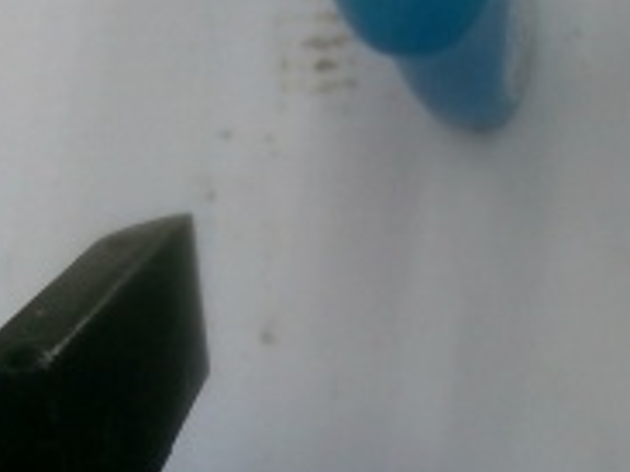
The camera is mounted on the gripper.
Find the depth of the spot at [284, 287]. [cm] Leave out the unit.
37.3
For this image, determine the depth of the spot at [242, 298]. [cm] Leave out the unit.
38.1
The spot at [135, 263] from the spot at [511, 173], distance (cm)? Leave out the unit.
27.1
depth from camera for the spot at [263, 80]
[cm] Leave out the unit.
37.7
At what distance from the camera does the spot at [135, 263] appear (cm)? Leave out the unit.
9.1
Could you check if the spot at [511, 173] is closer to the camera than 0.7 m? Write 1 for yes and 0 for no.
1
